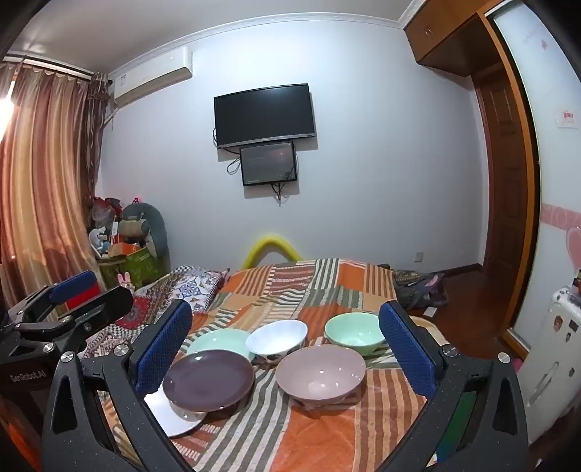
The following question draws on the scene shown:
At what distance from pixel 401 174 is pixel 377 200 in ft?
1.03

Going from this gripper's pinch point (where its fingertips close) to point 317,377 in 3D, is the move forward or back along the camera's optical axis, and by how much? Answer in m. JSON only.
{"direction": "forward", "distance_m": 0.247}

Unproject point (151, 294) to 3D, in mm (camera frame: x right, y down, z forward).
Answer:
(-658, 262, 956)

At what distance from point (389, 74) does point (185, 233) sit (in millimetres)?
2228

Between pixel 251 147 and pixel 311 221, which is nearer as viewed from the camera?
pixel 251 147

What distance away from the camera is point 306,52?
1.35 m

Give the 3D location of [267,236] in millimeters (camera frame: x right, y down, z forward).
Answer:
(-130, -42, 1755)

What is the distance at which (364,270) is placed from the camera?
2.965 feet

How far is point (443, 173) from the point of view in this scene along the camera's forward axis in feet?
5.06

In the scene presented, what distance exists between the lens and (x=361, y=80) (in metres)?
1.39

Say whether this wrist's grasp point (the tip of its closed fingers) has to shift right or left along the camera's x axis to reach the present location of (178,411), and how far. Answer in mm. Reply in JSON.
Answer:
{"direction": "left", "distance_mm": 210}

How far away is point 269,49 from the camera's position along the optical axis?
4.427ft

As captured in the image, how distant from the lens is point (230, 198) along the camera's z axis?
1695 mm

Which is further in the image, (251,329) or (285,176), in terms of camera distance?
(285,176)

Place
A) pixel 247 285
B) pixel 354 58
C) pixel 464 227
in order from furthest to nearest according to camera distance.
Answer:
1. pixel 464 227
2. pixel 354 58
3. pixel 247 285

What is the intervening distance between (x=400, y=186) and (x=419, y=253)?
0.63 meters

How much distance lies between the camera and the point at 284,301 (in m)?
0.75

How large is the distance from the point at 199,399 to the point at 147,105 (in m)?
2.25

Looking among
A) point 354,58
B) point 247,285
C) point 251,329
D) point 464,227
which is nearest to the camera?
point 251,329

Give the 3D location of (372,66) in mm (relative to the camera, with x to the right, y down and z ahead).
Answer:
(729, -1455, 1343)

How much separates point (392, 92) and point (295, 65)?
820mm

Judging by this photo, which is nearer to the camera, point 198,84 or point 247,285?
point 247,285

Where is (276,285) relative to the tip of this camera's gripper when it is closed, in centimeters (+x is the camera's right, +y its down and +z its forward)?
(-3.3, 14.5, 78.7)

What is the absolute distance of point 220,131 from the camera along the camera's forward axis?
1.49 metres

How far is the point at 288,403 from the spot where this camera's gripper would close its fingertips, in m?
0.30

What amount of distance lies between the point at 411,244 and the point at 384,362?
164.4cm

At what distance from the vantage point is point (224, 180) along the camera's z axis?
5.454 feet
